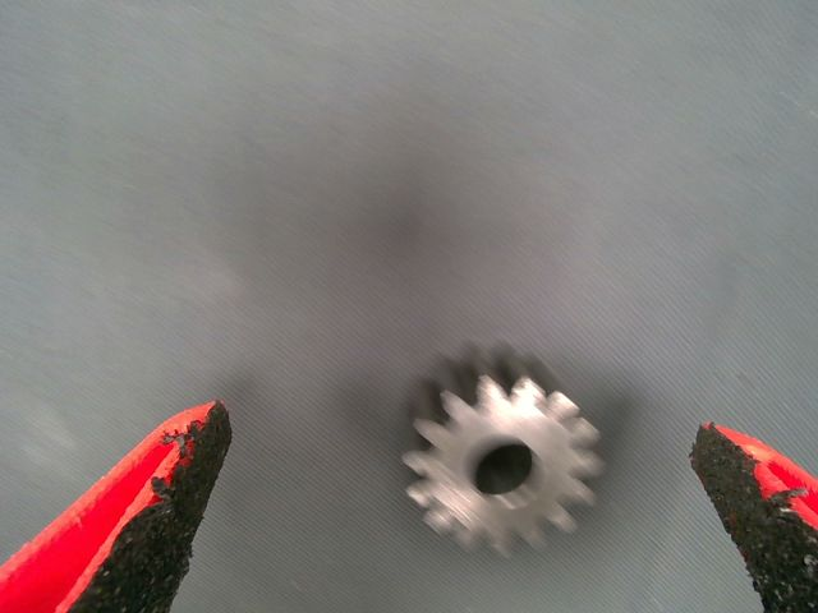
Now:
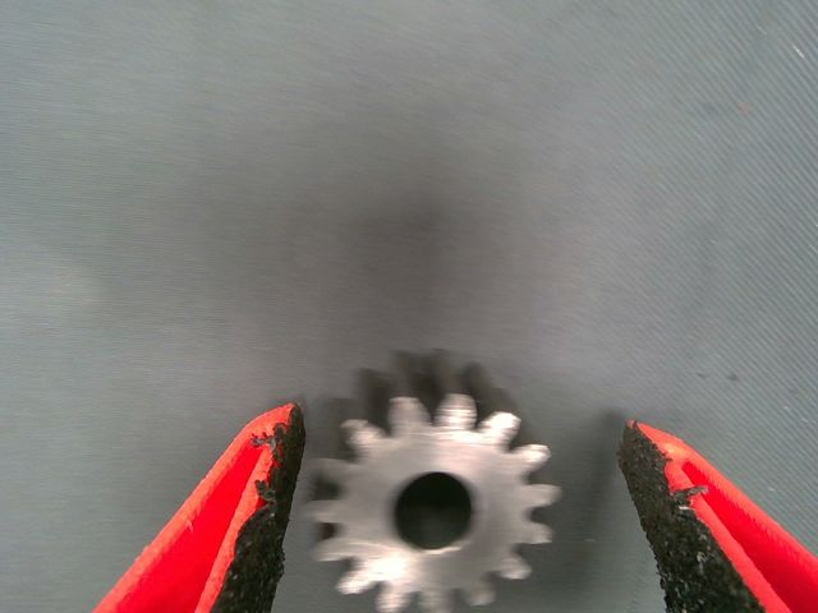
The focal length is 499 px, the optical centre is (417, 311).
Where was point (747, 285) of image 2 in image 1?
[759, 302]
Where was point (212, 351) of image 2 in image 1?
[323, 335]
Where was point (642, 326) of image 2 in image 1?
[669, 331]
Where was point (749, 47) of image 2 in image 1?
[773, 109]
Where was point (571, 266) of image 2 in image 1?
[614, 280]
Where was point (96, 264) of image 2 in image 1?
[239, 263]
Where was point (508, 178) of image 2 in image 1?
[568, 208]
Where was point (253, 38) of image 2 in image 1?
[375, 92]
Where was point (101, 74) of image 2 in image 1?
[257, 117]
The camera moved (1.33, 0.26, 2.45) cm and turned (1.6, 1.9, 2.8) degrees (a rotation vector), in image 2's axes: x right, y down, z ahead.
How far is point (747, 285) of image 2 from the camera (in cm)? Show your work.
In image 1: (759, 302)
Lens distortion: small
Without the rotation = (759, 302) rotated by (-1.6, -1.9, -2.8) degrees = (735, 300)
Shift in y = 300 - 285 = 15 px
Pixels from centre = 300 - 311 = -11 px
Depth = (focal length * move down - pixels from centre * move ahead) / shift = (499 * 0.26 - (-11) * 2.45) / 15 = (129.74 - (-26.95)) / 15 = 156.69 / 15 = 10.4 cm
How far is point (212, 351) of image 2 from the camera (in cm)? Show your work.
In image 1: (323, 335)
Lens distortion: small
Without the rotation = (323, 335) rotated by (-1.6, -1.9, -2.8) degrees = (307, 354)
Shift in x = 307 - 212 = 95 px
Pixels from centre = 307 - 417 = -110 px
Depth = (focal length * move right - pixels from centre * move ahead) / shift = (499 * 1.33 - (-110) * 2.45) / 95 = (663.67 - (-269.5)) / 95 = 933.17 / 95 = 9.8 cm
